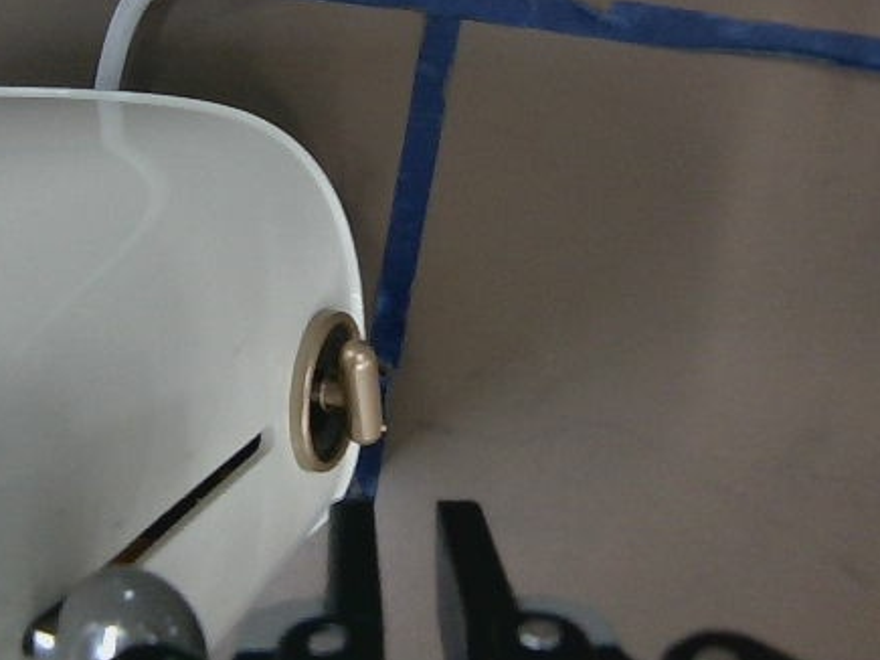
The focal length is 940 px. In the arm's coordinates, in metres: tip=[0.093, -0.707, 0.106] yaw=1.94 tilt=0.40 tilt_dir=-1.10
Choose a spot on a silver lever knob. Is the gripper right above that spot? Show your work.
Silver lever knob: at (120, 608)
Spot straight below the gripper: (529, 385)
Offset right in the image ≈ -0.027 m
Offset up in the image ≈ 0.010 m (measured in the arm's xy plane; from this camera angle, the point appears below the landing spot)
Image right, in the arm's axes = (cos(yaw), sin(yaw)) = (cos(1.94), sin(1.94)) = (-0.361, 0.933)
Image up, in the arm's axes = (-sin(yaw), cos(yaw)) = (-0.933, -0.361)
Move = offset right × image right + offset up × image up = -0.027 × (-0.361, 0.933) + 0.010 × (-0.933, -0.361) = (0.000, -0.029) m
Goal = tip + move = (0.093, -0.707) + (0.000, -0.029) = (0.093, -0.736) m
Length of the move = √(0.000² + (-0.029)²) = 0.029 m
Lined up (within 0.02 m)? 0.029 ≥ 0.02, so no
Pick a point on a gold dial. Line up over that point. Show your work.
Gold dial: at (342, 416)
Spot straight below the gripper: (529, 385)
Offset right in the image ≈ -0.036 m
Offset up in the image ≈ 0.002 m
Image right, in the arm's axes = (cos(yaw), sin(yaw)) = (cos(1.94), sin(1.94)) = (-0.361, 0.933)
Image up, in the arm's axes = (-sin(yaw), cos(yaw)) = (-0.933, -0.361)
Move = offset right × image right + offset up × image up = -0.036 × (-0.361, 0.933) + 0.002 × (-0.933, -0.361) = (0.011, -0.034) m
Goal = tip + move = (0.093, -0.707) + (0.011, -0.034) = (0.104, -0.741) m
Length of the move = √(0.011² + (-0.034)²) = 0.036 m
Already lined up (within 0.02 m)? 0.036 ≥ 0.02, so no
